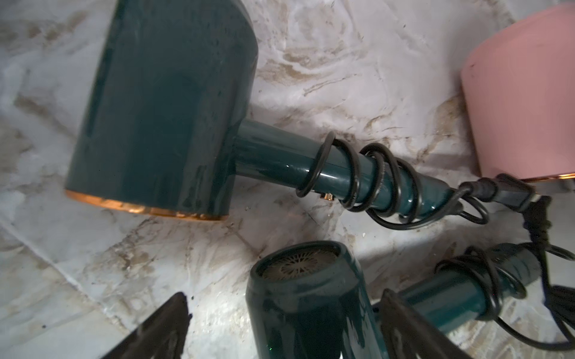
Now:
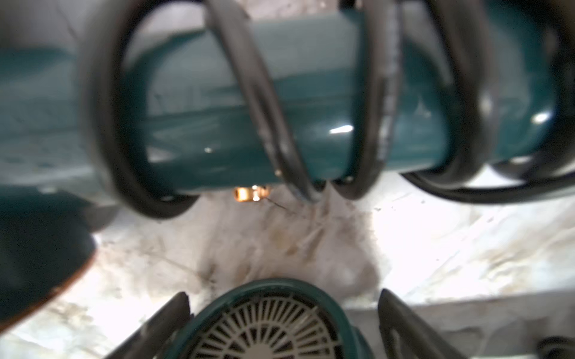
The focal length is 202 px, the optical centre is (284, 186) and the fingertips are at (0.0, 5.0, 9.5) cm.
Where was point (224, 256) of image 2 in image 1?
[274, 241]
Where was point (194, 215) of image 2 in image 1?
[267, 212]
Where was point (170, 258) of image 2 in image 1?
[240, 234]
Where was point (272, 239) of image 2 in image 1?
[304, 237]
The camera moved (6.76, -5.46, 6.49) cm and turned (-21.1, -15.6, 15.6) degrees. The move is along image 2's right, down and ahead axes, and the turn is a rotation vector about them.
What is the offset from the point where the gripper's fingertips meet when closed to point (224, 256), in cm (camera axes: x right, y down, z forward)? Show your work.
In image 1: (274, 241)
Lens distortion: small
With the camera's turn undone = (274, 241) rotated by (21.1, 15.6, -15.6) degrees = (334, 159)
Parallax in x = 334 − 224 = 110 px
Pixels from centre = 334 − 284 = 50 px
Depth = (focal length × move right − pixels from centre × move ahead) ÷ parallax = (202 × 6.76 − 50 × 6.49) ÷ 110 = (1365.52 − 324.5) ÷ 110 = 1041.02 ÷ 110 = 9.5 cm
Right of the camera ≈ -2.8 cm
Down from the camera ≈ 3.1 cm
Offset = (right, down, depth) − fingertips = (-2.8, 3.1, 9.5) − (0.0, 5.0, 9.5) = (-2.8, -1.9, 0.0) cm
If I closed now, would that point be between the fingertips? maybe
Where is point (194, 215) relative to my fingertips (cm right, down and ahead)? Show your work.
In image 1: (267, 212)
Lens distortion: small
With the camera's turn undone = (267, 212) rotated by (21.1, 15.6, -15.6) degrees = (320, 133)
Parallax in x = 320 − 194 = 126 px
Pixels from centre = 320 − 284 = 36 px
Depth = (focal length × move right − pixels from centre × move ahead) ÷ parallax = (202 × 6.76 − 36 × 6.49) ÷ 126 = (1365.52 − 233.64) ÷ 126 = 1131.88 ÷ 126 = 9.0 cm
Right of the camera = (x − centre x) × depth ÷ focal length = (194 − 284) × 9.0 ÷ 202 = -4.0 cm
Down from the camera = (y − centre y) × depth ÷ focal length = (215 − 186) × 9.0 ÷ 202 = 1.3 cm
Offset = (right, down, depth) − fingertips = (-4.0, 1.3, 9.0) − (0.0, 5.0, 9.5) = (-4.0, -3.7, -0.5) cm
If I closed now, would that point be between the fingertips? no
